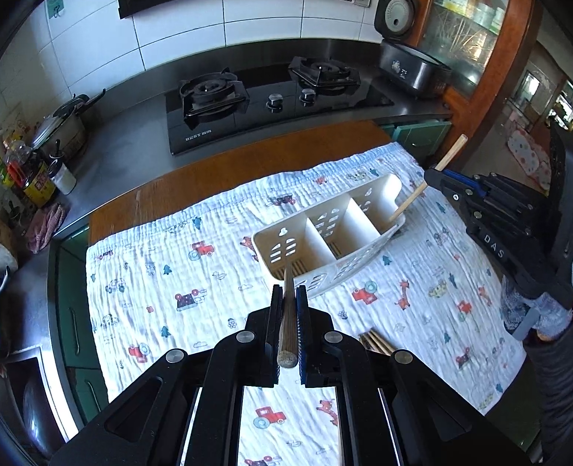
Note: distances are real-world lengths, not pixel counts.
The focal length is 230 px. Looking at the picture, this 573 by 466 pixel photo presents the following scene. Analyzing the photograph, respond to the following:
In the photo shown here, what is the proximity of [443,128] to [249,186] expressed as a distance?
90.7 cm

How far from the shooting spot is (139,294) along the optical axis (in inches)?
12.57

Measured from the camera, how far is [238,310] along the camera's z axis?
0.318 meters

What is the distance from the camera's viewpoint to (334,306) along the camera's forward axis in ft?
1.063

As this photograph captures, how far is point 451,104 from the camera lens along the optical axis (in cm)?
72.0

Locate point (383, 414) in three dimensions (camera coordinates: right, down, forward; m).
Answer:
(0.026, 0.048, 0.042)

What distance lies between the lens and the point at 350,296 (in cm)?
33.1

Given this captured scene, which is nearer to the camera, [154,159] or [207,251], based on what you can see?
[207,251]

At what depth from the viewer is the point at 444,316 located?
30.8 centimetres

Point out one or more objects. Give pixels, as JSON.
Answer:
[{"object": "dark chopstick", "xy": [288, 321]}, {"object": "holder", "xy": [324, 236]}]

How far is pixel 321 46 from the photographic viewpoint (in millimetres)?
766

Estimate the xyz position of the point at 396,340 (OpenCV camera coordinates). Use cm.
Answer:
(16.8, 16.6, 29.4)

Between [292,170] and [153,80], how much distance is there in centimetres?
70.8

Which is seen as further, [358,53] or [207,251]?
[358,53]

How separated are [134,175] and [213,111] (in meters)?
0.293

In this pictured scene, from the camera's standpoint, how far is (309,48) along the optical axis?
763 mm

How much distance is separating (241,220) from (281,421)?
328 millimetres

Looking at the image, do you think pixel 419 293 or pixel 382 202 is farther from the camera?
pixel 419 293
